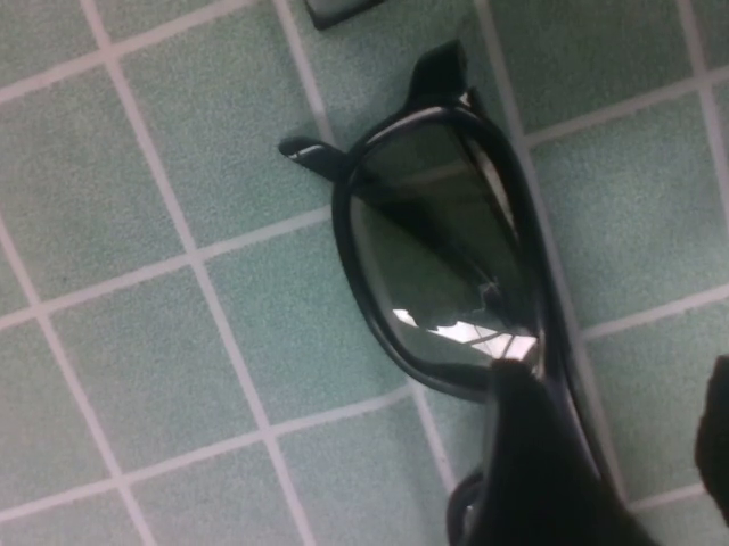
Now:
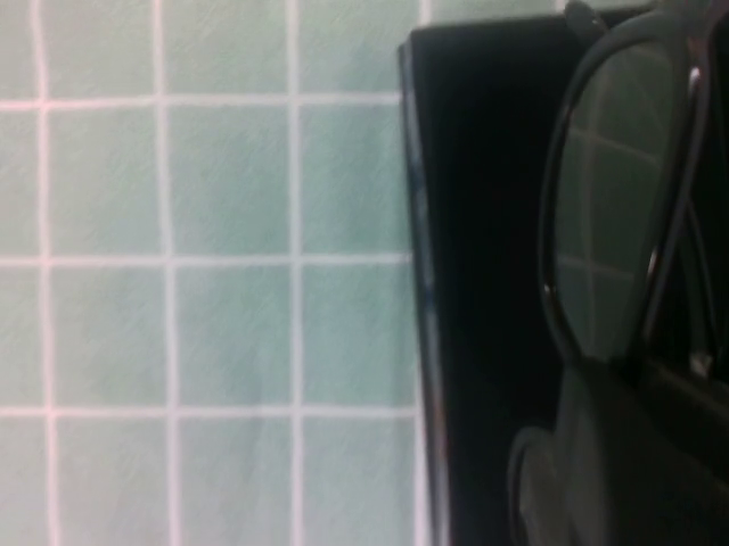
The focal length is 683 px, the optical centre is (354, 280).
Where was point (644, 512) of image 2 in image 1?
on the gripper
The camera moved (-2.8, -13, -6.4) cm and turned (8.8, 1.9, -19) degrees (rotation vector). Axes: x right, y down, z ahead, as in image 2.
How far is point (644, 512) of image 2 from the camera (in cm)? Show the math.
In image 1: it moves with the camera, so can't triangulate
Depth by eye ≈ 7.4 cm
